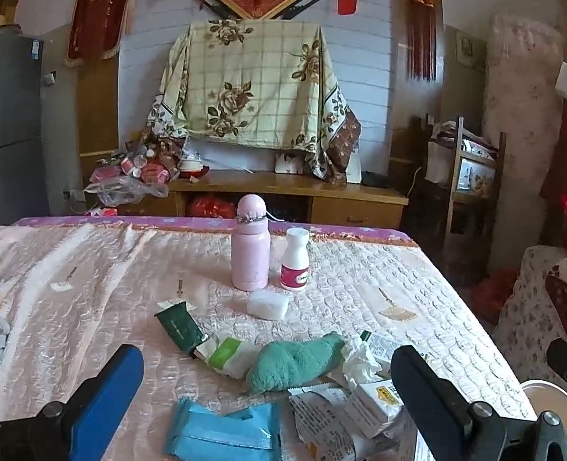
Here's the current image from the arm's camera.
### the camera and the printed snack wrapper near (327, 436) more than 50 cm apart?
no

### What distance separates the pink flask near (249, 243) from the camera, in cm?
approximately 48.2 cm

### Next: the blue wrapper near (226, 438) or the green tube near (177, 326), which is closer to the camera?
the blue wrapper

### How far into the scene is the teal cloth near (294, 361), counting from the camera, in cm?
approximately 31.2 cm

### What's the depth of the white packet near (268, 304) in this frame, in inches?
approximately 17.2 in

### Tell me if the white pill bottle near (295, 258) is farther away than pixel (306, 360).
yes

